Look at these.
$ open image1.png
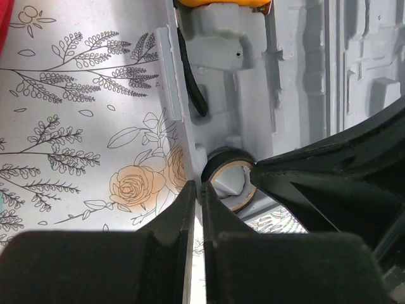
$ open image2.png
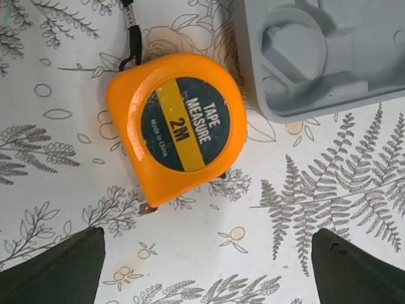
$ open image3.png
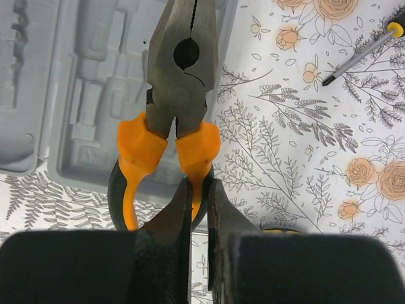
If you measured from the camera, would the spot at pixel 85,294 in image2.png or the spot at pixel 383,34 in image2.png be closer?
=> The spot at pixel 85,294 in image2.png.
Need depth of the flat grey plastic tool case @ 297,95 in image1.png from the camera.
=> Approximately 18.7 cm.
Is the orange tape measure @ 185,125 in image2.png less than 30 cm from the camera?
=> Yes.
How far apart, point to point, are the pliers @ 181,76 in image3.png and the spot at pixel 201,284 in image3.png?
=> Approximately 22.2 cm.
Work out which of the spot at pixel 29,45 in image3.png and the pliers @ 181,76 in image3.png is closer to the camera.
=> The pliers @ 181,76 in image3.png.
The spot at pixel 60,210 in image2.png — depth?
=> Approximately 18.0 cm.
